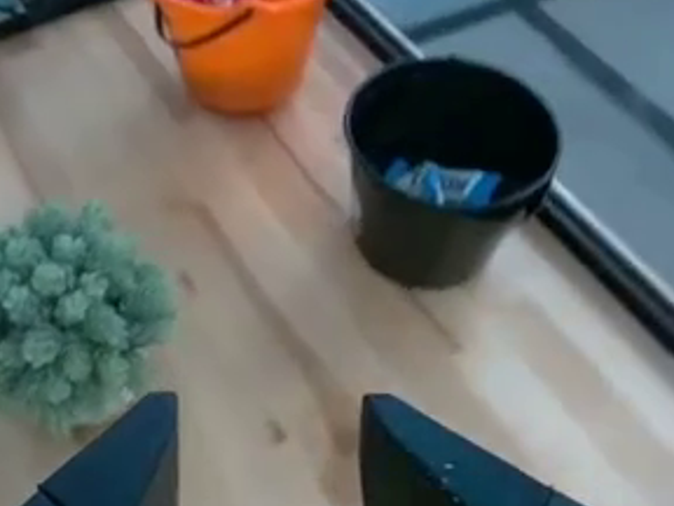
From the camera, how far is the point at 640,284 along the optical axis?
1.984 ft

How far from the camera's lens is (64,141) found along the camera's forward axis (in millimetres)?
669

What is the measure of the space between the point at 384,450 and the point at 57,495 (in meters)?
0.043

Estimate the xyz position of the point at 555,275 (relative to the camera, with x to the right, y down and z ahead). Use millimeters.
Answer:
(165, 18, 619)

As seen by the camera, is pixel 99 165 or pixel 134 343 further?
pixel 99 165

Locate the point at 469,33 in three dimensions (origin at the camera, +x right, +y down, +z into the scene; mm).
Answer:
(340, -580, 2159)

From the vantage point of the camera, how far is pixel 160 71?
73.5 centimetres

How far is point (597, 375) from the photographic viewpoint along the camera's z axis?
0.567 meters

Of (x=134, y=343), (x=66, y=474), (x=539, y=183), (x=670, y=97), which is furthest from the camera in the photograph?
(x=670, y=97)

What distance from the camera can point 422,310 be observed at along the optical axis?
1.933 feet

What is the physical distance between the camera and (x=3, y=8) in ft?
2.396

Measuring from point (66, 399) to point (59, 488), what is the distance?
37.9 cm

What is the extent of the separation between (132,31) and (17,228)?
384 millimetres

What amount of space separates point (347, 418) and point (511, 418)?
0.112 meters

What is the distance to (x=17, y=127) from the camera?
0.676 meters

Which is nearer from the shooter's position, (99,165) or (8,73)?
(99,165)

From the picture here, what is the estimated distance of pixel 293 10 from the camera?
0.592 meters

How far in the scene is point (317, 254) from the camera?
24.18 inches

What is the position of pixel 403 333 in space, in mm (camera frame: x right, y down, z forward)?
(47, 60, 574)

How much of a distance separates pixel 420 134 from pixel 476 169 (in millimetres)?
50

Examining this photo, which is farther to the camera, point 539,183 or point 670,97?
point 670,97

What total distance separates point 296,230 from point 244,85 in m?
0.136

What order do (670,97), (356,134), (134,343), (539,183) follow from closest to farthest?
(134,343) → (539,183) → (356,134) → (670,97)
